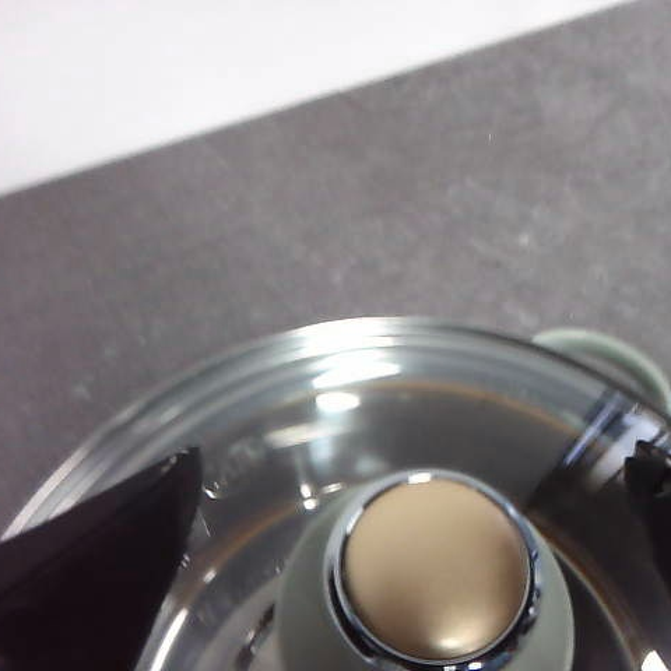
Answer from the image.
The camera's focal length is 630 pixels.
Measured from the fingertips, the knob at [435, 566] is 2.5 centimetres away.
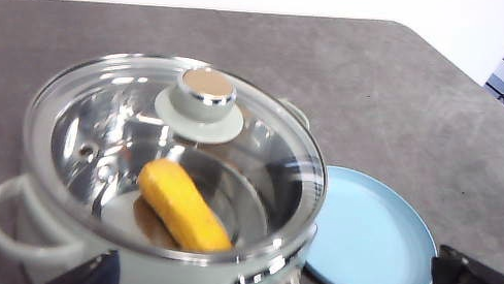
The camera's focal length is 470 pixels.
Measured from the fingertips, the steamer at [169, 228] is 28.7 centimetres away.
